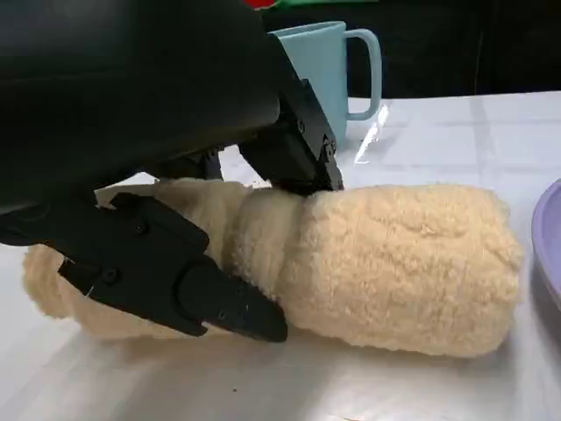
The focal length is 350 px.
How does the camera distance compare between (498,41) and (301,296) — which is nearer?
(301,296)

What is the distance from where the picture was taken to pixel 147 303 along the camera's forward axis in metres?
0.08

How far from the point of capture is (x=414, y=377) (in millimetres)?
120

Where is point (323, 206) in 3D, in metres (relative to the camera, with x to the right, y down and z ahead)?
(0.014, -0.002, 0.124)

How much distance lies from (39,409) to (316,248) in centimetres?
13.1

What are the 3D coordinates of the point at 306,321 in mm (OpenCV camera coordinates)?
(8, 39, 122)

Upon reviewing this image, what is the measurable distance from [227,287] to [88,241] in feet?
0.13

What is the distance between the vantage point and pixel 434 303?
0.347 feet

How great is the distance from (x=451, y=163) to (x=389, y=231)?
0.17 metres

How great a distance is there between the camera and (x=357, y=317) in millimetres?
114

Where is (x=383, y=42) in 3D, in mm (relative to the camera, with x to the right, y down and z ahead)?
(197, -340, 686)

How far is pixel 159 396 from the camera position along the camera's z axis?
132 mm

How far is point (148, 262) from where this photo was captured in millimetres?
83

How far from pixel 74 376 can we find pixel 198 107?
143mm

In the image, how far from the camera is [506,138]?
26.7 centimetres

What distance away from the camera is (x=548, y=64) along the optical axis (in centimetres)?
58.7

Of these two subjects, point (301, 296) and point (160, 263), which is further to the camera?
point (301, 296)

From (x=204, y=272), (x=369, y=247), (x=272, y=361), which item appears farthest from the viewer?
(x=272, y=361)

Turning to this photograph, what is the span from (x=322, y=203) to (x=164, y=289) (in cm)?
6.3

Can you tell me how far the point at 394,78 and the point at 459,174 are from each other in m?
0.56

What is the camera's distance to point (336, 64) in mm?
258

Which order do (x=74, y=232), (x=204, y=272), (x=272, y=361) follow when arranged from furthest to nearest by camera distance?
(x=272, y=361) > (x=204, y=272) > (x=74, y=232)

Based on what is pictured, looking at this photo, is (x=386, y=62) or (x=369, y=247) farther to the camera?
(x=386, y=62)
